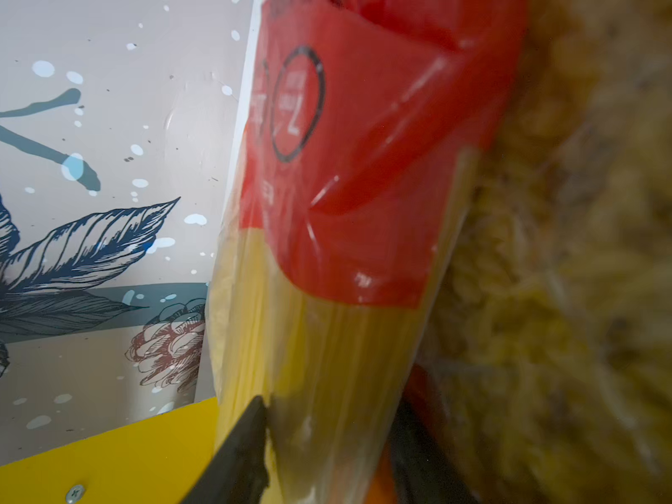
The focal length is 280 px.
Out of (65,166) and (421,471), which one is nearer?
(421,471)

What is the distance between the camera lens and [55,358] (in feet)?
1.373

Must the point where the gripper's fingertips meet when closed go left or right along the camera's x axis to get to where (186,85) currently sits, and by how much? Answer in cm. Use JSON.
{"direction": "left", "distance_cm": 15.5}

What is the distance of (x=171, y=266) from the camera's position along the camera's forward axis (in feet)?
1.361

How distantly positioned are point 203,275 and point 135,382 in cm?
27.2

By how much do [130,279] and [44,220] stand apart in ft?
0.391

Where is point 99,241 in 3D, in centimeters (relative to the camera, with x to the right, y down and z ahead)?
(-29.9, -1.3, 34.9)

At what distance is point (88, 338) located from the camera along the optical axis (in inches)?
16.74

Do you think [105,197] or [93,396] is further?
[93,396]

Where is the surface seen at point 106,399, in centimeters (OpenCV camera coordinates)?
(-42.9, 25.7, 51.9)

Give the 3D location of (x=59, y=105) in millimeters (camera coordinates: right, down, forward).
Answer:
(-261, -129, 257)

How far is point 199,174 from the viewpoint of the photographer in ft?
1.159

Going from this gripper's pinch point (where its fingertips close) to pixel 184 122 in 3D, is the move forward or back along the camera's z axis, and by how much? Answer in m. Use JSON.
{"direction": "forward", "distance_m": 0.217}

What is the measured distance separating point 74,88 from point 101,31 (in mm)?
56

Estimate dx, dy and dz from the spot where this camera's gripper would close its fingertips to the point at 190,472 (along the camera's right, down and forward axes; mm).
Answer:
(-128, 137, 159)

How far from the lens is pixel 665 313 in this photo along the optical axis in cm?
4.0

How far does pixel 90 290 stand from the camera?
1.253 ft

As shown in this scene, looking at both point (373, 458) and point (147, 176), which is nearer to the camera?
point (373, 458)

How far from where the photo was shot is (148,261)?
0.395 m

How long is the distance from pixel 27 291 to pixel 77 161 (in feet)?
0.609

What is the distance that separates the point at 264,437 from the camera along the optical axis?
0.277 ft

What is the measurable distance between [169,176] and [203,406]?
0.818 feet

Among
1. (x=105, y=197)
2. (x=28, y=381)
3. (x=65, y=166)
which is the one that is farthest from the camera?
(x=28, y=381)

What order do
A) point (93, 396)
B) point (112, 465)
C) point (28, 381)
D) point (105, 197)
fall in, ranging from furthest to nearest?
1. point (93, 396)
2. point (28, 381)
3. point (105, 197)
4. point (112, 465)

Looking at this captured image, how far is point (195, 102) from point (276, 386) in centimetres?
32.7

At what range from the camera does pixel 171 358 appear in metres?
0.534

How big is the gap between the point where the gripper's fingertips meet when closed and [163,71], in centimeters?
33.1
